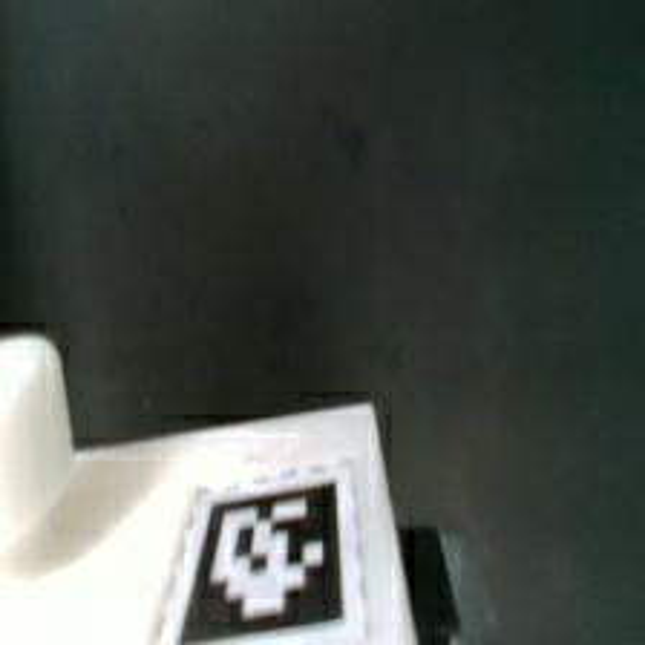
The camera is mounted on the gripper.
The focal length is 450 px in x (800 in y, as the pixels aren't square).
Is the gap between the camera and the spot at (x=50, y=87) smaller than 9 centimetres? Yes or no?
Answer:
No
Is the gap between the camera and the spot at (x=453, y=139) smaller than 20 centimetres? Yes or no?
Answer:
Yes
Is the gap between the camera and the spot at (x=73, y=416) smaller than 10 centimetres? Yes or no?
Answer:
No
